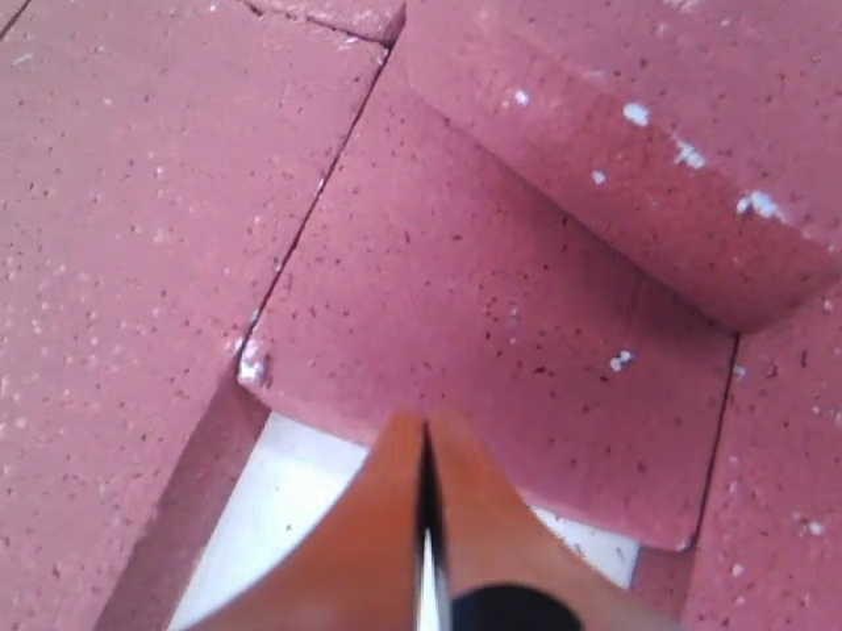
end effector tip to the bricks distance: 65 mm
